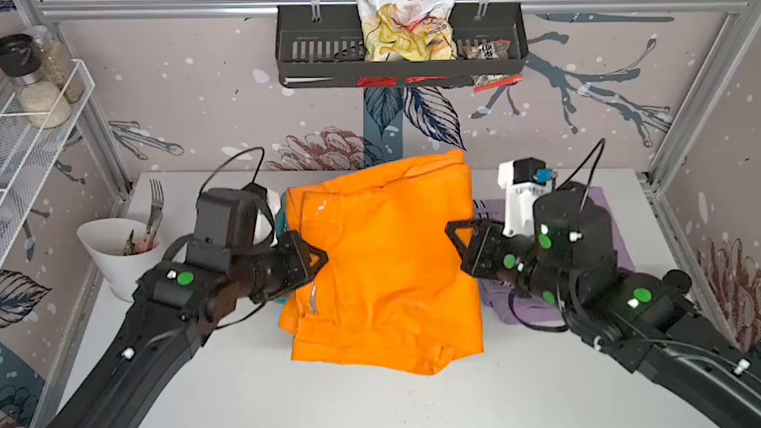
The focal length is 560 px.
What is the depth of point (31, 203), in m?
0.77
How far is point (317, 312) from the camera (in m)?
0.73
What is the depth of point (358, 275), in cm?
77.5
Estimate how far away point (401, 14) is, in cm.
86.4
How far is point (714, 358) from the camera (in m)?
0.47
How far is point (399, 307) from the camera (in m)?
0.75
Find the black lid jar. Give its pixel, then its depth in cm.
(21, 65), 79.5 cm
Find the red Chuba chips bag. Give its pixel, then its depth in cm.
(408, 2), 85.4 cm
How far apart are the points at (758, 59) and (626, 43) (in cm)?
21.8
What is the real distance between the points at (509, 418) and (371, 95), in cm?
65.9
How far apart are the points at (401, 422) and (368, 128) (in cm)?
60.9
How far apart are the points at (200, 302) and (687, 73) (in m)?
1.04
